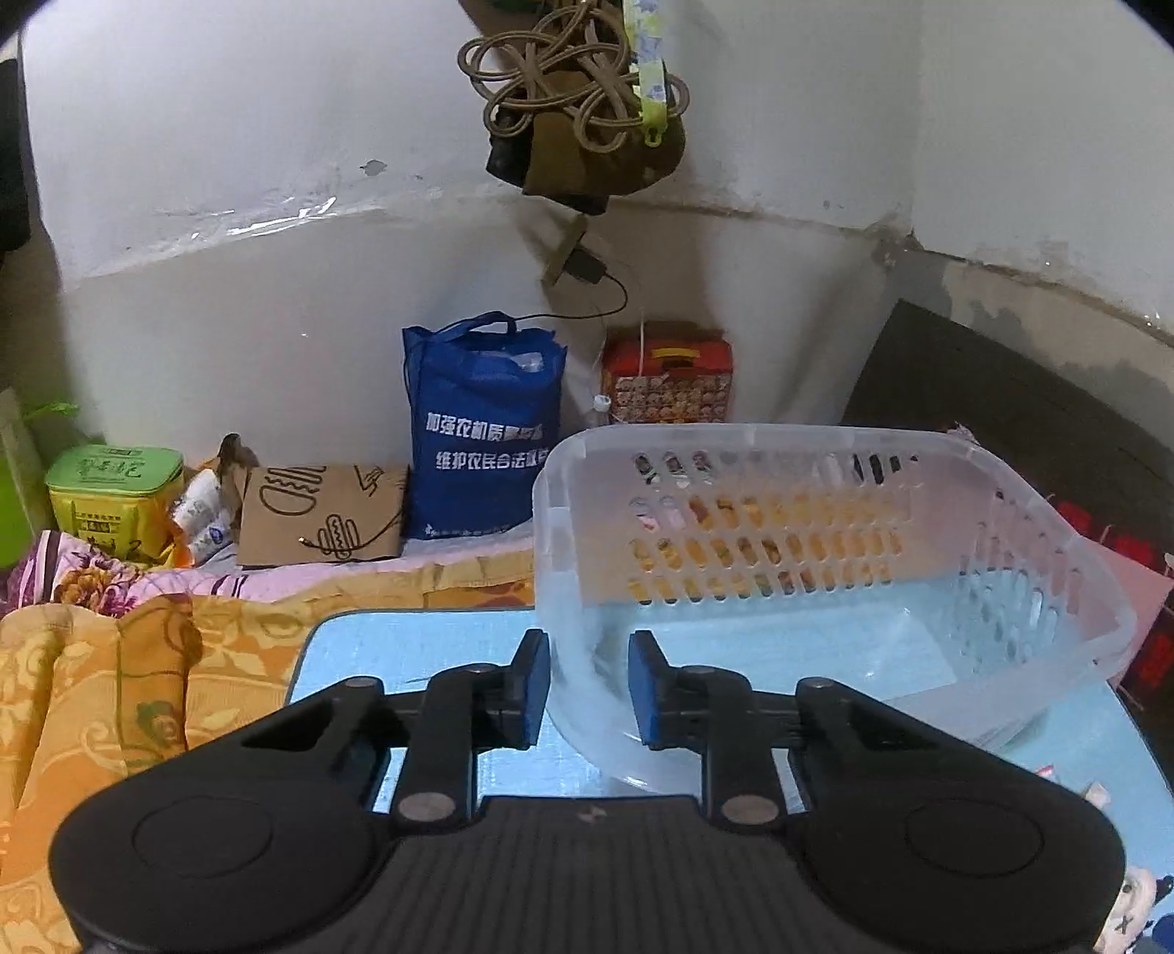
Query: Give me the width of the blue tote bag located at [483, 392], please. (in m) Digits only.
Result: 0.246
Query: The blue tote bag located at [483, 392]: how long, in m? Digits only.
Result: 0.383
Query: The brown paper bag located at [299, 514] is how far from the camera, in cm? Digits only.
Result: 88.7
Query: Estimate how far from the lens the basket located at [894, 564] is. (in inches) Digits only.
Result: 12.8
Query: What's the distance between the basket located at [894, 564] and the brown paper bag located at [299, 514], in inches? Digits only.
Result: 36.1
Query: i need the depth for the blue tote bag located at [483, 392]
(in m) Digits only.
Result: 0.831
